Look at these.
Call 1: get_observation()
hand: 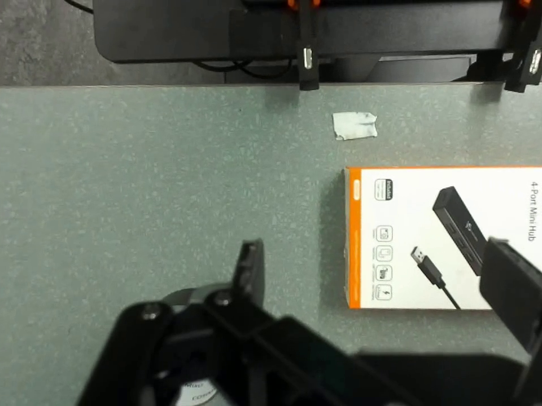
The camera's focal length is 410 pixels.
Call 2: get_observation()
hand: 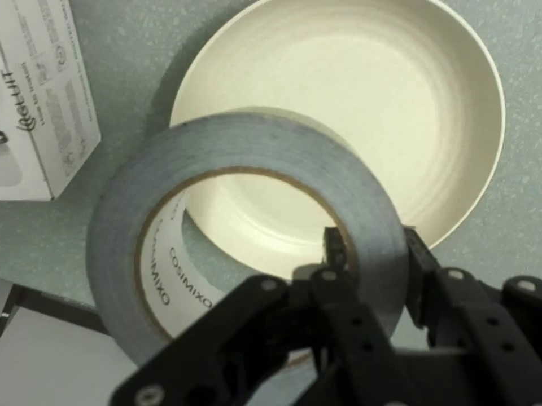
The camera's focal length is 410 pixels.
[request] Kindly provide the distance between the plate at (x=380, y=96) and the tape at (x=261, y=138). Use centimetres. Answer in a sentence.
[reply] The plate at (x=380, y=96) and the tape at (x=261, y=138) are 21 centimetres apart.
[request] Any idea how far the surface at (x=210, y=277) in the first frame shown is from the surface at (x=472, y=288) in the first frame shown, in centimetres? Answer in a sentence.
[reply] The 3D distance between the surface at (x=210, y=277) in the first frame shown and the surface at (x=472, y=288) in the first frame shown comes to 25 centimetres.
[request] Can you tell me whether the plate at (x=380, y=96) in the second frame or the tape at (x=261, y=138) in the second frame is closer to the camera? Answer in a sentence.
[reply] Comparing how far the plate at (x=380, y=96) in the second frame and the tape at (x=261, y=138) in the second frame are from the camera, the nearer is the tape.
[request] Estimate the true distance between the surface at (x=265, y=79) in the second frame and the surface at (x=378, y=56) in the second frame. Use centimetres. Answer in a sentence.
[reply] The segment joining the surface at (x=265, y=79) in the second frame and the surface at (x=378, y=56) in the second frame has a length of 9 centimetres.
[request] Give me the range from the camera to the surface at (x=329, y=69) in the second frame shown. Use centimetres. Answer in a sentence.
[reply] As far as I can tell, the surface at (x=329, y=69) in the second frame shown is 31 centimetres from the camera.
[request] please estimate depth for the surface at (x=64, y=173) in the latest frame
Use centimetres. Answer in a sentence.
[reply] The camera is separated from the surface at (x=64, y=173) in the latest frame by 29 centimetres.
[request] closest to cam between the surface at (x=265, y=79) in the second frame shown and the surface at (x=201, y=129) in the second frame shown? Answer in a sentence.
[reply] For the surface at (x=265, y=79) in the second frame shown versus the surface at (x=201, y=129) in the second frame shown, closer to the camera is the surface at (x=201, y=129) in the second frame shown.
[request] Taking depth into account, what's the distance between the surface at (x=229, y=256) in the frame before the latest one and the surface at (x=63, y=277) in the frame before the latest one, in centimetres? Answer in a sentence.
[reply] The real-world distance between the surface at (x=229, y=256) in the frame before the latest one and the surface at (x=63, y=277) in the frame before the latest one is approximately 18 centimetres.
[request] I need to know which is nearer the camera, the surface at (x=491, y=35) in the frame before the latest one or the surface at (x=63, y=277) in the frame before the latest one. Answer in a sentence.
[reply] The nearer to the camera, of the surface at (x=491, y=35) in the frame before the latest one and the surface at (x=63, y=277) in the frame before the latest one, is the surface at (x=491, y=35) in the frame before the latest one.
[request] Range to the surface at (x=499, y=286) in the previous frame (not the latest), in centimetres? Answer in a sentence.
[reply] The surface at (x=499, y=286) in the previous frame (not the latest) has a depth from the camera of 14 centimetres.
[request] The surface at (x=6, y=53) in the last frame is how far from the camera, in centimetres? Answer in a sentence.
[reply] Looking through the camera, the surface at (x=6, y=53) in the last frame is about 22 centimetres away.
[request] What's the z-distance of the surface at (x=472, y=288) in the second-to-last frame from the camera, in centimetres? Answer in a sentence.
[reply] Seen from the camera, the surface at (x=472, y=288) in the second-to-last frame lies at a depth of 35 centimetres.
